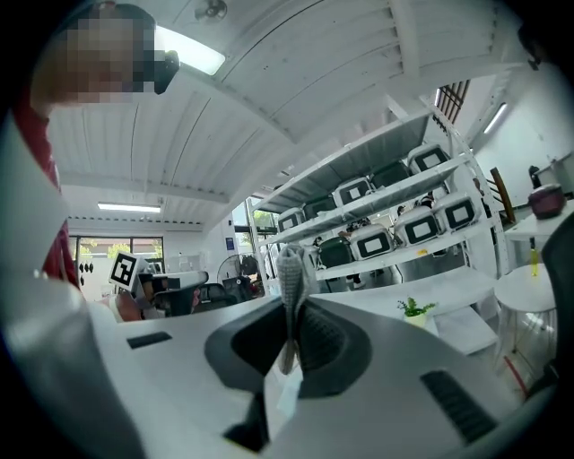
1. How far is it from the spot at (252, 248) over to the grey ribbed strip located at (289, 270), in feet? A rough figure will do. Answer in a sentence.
The spot at (252, 248) and the grey ribbed strip located at (289, 270) sit about 18 feet from each other.
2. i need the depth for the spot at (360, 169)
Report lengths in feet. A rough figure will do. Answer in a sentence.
The depth of the spot at (360, 169) is 4 feet.
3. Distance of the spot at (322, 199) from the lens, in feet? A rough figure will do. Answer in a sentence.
The spot at (322, 199) has a depth from the camera of 4 feet.
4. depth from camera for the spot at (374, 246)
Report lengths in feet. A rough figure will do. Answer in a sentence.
The spot at (374, 246) has a depth from the camera of 3 feet.
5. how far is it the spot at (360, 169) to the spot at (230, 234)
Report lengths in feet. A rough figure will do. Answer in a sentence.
The distance separating the spot at (360, 169) and the spot at (230, 234) is roughly 15 feet.
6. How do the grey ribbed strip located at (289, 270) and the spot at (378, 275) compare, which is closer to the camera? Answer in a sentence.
Between the grey ribbed strip located at (289, 270) and the spot at (378, 275), the lens is nearest to the grey ribbed strip located at (289, 270).
